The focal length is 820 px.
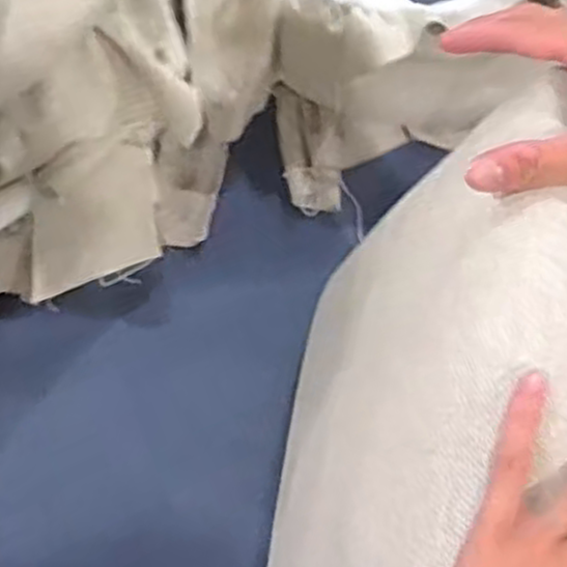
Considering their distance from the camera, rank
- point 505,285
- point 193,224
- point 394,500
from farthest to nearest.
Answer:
point 193,224, point 394,500, point 505,285

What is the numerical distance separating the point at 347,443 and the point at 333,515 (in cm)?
4.3

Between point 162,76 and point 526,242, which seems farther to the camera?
point 162,76

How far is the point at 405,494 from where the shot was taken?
0.397m

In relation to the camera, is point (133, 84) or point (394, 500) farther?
point (133, 84)

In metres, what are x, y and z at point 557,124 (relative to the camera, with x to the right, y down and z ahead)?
(0.133, -0.077, 0.387)

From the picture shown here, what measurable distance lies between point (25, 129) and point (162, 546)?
15.57 inches

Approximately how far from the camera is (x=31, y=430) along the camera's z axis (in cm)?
79.0

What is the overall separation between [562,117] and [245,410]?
48.7 centimetres

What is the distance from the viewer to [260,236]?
2.769 ft

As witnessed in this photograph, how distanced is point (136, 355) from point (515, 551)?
1.807 feet

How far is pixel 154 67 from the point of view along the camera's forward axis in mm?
680

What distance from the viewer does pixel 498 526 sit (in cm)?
31.4

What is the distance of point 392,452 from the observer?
42.2cm

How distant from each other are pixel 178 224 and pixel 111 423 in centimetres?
21.4

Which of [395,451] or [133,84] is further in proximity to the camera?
[133,84]

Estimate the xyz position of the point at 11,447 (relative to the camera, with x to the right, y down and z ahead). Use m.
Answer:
(-0.251, 0.152, 0.791)

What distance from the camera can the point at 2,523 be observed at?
78.3 cm

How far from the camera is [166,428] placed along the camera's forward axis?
79.2cm

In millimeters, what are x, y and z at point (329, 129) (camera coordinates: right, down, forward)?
(48, -160, 846)

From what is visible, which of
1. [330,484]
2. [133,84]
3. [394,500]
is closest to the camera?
[394,500]

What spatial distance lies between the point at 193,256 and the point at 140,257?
63 millimetres

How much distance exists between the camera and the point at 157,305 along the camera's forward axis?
821 mm
